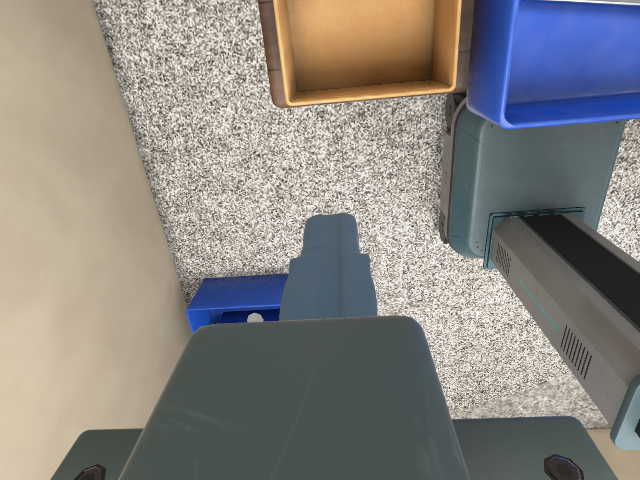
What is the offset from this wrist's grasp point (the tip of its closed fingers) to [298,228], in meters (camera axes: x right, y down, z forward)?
(-0.091, -0.042, 1.350)

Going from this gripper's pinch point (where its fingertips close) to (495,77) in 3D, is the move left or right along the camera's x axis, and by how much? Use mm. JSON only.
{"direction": "right", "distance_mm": 218}

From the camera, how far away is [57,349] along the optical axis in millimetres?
937

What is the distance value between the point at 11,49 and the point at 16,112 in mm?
142

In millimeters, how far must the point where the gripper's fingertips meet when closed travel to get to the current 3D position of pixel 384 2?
508

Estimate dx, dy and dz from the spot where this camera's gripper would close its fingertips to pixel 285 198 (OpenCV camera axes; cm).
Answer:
(-13.8, -15.6, 129.2)

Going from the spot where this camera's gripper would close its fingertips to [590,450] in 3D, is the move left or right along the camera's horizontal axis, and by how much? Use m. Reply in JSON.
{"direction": "right", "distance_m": 0.033}

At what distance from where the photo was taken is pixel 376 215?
1.481m

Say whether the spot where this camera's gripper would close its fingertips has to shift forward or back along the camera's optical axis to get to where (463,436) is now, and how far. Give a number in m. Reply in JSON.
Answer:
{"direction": "back", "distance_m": 0.112}

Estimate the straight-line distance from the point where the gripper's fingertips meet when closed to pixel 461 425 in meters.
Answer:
0.116

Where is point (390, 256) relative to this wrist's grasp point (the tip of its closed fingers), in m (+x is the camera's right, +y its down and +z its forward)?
(0.285, 0.072, 1.395)

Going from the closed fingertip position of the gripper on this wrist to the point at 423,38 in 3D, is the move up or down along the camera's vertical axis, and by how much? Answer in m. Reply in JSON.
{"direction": "up", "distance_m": 0.294}

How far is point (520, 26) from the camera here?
546 millimetres

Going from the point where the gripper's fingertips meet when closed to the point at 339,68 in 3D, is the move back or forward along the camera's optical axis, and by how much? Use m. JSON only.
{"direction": "forward", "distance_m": 0.414}

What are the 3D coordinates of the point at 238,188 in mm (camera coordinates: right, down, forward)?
(-311, -196, 1448)

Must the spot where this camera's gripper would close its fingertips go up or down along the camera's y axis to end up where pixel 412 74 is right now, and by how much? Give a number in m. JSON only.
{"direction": "up", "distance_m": 0.250}

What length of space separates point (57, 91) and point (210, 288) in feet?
2.791

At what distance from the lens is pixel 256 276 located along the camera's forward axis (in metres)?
1.612

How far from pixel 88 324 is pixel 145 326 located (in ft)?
0.983

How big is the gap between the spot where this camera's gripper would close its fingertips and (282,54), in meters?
0.384
